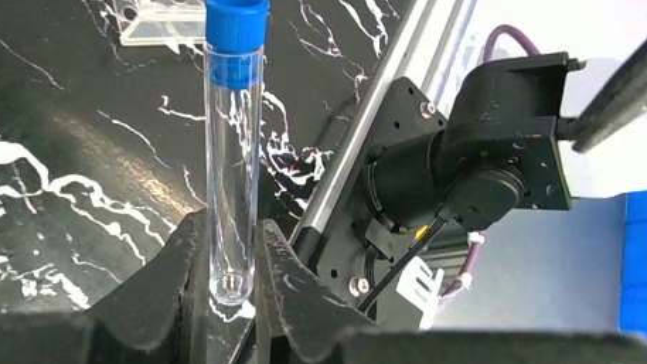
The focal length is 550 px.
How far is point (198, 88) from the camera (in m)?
0.356
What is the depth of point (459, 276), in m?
0.446
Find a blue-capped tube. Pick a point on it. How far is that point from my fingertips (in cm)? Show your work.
Where the fingertips would meet: at (235, 234), depth ≈ 14.9 cm
Blue-capped tube: at (235, 14), depth ≈ 10.6 cm
Forward = object depth - fingertip depth = 10.6 - 14.9 = -4.3 cm
Right of the fingertips ≈ 0.1 cm
Down from the fingertips ≈ -4.8 cm
Total distance = √(forward² + right² + down²) = √((-4.3)² + 0.1² + (-4.8)²) = 6.4 cm
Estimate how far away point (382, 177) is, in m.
0.389
